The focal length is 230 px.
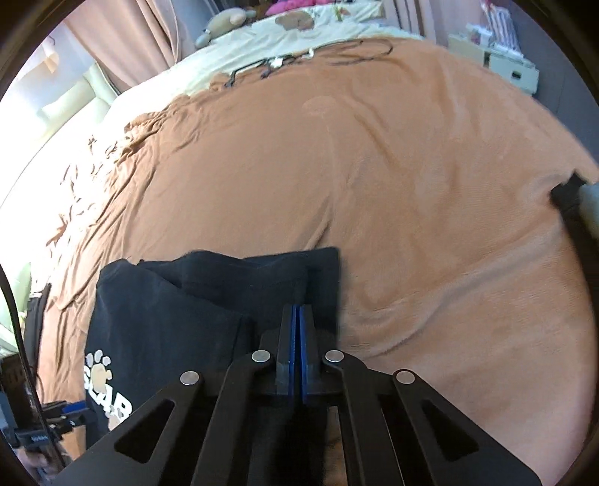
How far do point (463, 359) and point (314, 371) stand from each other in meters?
0.153

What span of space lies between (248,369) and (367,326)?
0.455 feet

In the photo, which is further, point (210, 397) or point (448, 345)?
point (448, 345)

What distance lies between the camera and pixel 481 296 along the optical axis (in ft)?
0.541

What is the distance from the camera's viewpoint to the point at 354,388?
0.066 metres

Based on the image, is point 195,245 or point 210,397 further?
point 195,245

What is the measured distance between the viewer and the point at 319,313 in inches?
7.62

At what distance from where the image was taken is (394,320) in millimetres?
184

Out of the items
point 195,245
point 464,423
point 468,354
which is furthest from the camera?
point 195,245

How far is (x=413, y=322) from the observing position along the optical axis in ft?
0.583

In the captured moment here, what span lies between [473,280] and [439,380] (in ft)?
0.311

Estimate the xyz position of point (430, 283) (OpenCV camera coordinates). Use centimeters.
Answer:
(11.9, 2.6, 18.9)

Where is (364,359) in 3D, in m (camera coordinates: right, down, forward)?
(0.054, 0.085, 0.176)

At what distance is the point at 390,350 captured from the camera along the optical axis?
0.566ft

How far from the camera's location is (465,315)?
16.3cm

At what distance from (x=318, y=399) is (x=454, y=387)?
14.8cm

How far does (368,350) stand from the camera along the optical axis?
178 millimetres

